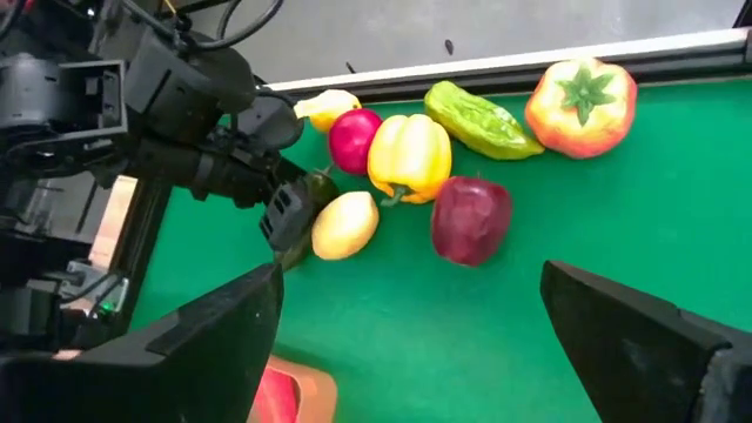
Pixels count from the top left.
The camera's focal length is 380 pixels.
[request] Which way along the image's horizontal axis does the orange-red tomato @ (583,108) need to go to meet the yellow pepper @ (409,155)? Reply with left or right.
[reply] left
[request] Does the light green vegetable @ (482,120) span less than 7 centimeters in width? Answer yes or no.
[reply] Yes.
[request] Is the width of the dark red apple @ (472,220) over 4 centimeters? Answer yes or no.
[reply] Yes.
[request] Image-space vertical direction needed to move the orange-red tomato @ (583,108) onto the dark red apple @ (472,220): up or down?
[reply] down
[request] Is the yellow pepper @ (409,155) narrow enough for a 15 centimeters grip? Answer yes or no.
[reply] Yes.
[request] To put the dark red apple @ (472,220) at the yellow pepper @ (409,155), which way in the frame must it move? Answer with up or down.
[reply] up
